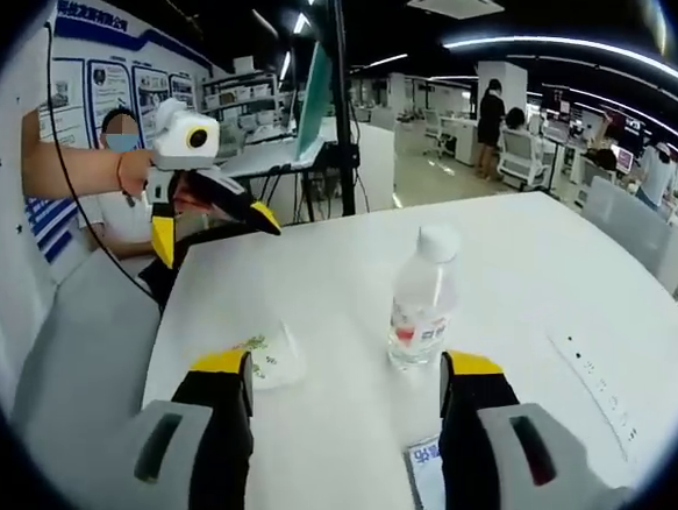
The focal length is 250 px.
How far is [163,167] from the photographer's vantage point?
19.9 centimetres

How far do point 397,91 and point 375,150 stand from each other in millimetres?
3490

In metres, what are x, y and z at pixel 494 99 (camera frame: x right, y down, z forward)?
(1.957, -1.919, 2.139)

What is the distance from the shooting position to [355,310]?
13.34 inches

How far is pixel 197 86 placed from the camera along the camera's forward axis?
9.063ft

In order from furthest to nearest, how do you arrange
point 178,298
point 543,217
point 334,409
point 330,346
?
point 543,217 > point 178,298 > point 330,346 > point 334,409

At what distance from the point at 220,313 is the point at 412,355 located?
278mm

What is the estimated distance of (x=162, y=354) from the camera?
0.27m

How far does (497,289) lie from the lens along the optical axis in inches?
13.44

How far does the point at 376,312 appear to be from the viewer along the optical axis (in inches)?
13.08

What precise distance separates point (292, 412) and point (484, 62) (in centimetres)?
562.0

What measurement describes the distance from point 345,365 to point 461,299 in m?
0.20

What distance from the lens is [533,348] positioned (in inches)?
9.38

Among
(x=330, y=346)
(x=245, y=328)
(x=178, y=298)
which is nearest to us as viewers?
(x=330, y=346)

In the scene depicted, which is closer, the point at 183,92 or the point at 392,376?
the point at 392,376

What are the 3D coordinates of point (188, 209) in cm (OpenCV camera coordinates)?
(-19.1, -5.6, 26.6)

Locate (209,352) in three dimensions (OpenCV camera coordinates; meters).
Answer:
(-0.174, 0.133, 0.279)

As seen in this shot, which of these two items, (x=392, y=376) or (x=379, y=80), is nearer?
(x=392, y=376)

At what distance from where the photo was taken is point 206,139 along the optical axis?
0.720 feet

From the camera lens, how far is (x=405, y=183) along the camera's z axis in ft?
9.11

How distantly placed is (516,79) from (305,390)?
5.16 m

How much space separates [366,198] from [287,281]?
1.76 meters

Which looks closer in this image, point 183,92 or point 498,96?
point 498,96
